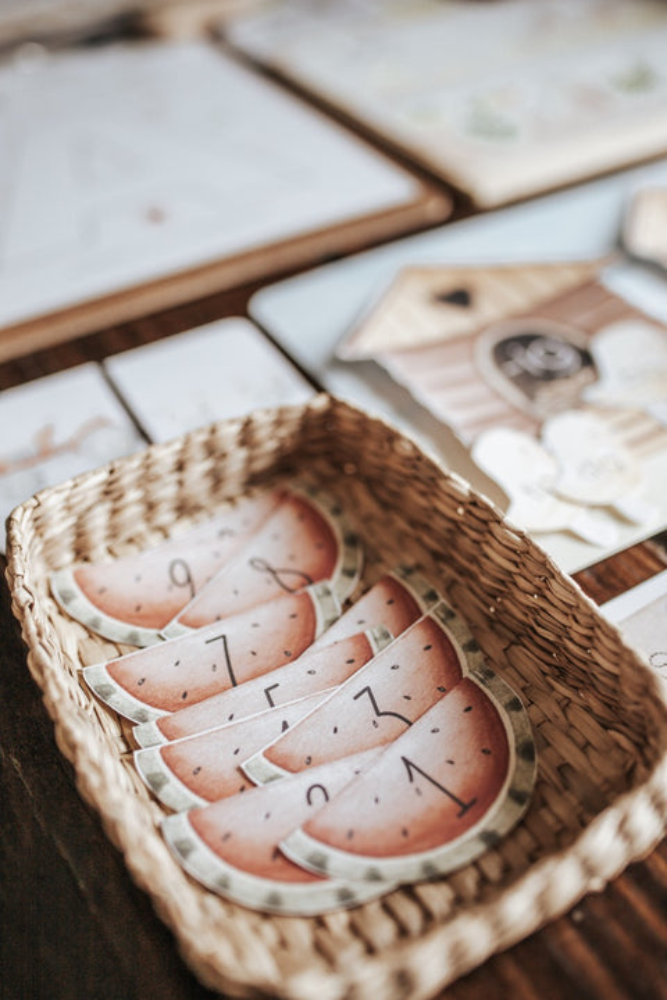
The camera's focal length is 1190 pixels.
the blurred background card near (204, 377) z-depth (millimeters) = 371
